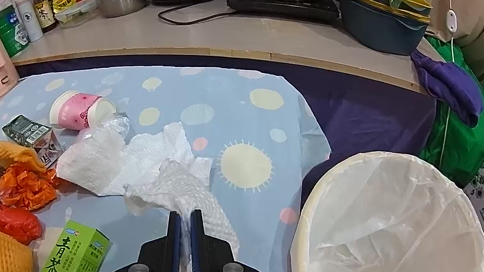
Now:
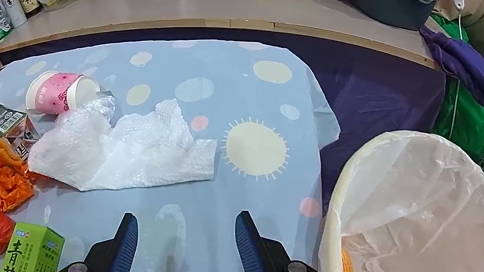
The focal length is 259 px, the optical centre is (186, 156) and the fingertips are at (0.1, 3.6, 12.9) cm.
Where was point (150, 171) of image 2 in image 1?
[157, 182]
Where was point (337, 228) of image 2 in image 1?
[306, 233]
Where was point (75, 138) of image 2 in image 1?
[96, 151]
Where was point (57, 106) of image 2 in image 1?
[79, 123]
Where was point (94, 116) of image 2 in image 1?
[112, 135]
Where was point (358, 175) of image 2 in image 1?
[332, 190]
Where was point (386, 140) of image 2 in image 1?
[359, 159]
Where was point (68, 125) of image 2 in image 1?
[91, 141]
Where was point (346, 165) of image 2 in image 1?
[319, 181]
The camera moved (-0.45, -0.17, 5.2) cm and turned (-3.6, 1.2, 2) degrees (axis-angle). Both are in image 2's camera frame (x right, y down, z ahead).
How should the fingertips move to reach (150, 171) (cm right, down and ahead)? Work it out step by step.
Match in image 1: (157, 182)
Lens distortion: small
Without the rotation = (157, 182) rotated by (3.6, -1.2, -2) degrees = (152, 167)
Shift in y = 167 - 171 = -4 px, too small to triangulate
Depth ≈ 23.9 cm
Right of the camera = (x - centre x) × depth / focal length = (150 - 186) × 23.9 / 259 = -3.3 cm
Down from the camera = (y - centre y) × depth / focal length = (171 - 156) × 23.9 / 259 = 1.4 cm
From the fingertips = (right, down, depth) - fingertips = (-3.3, 1.4, 23.9) - (0.1, 3.6, 12.9) = (-3.4, -2.2, 11.0) cm
Would closing now pinch that exact spot? no
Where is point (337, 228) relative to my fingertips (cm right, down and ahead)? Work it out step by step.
Match in image 1: (306, 233)
Lens distortion: too large to triangulate
Depth ≈ 15.5 cm
Right of the camera ≈ 10.6 cm
Down from the camera ≈ 5.1 cm
From the fingertips = (right, down, depth) - fingertips = (10.6, 5.1, 15.5) - (0.1, 3.6, 12.9) = (10.5, 1.5, 2.6) cm
Would closing now pinch that exact spot? no
